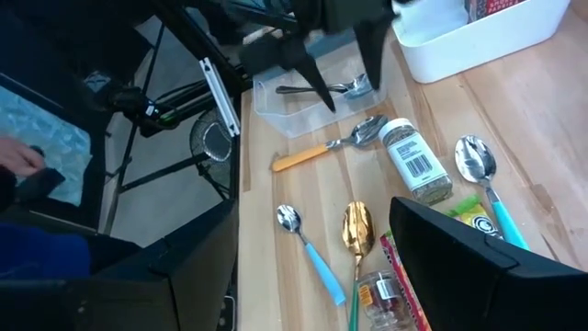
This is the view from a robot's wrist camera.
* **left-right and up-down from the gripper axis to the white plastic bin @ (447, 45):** 7.3 in right and 2.5 in up.
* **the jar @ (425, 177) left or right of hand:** Right.
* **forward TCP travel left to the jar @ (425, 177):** 8.0 in.
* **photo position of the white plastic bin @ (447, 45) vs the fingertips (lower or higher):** Higher.
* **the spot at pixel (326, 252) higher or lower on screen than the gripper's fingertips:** Lower.
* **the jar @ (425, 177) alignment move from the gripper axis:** 5.3 in right and 2.9 in down.
